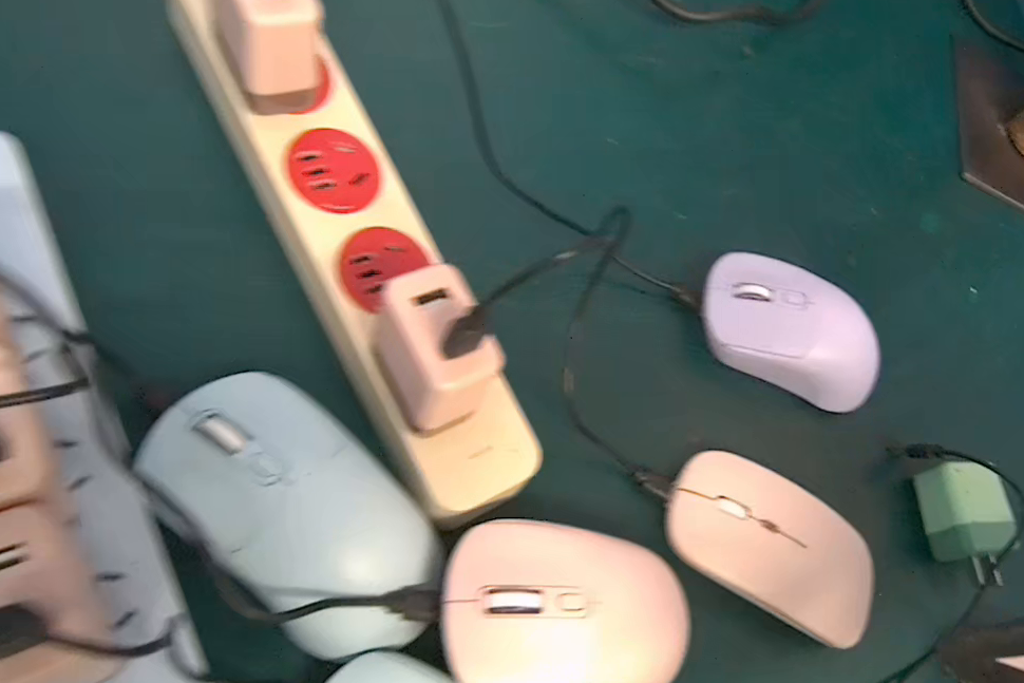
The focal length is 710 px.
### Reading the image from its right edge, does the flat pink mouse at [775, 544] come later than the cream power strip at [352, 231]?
no

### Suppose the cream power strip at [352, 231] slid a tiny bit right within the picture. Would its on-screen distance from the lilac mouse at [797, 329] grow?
no

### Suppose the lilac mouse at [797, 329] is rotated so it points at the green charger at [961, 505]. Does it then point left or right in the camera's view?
right

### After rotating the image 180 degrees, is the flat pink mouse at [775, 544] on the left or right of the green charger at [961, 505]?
right

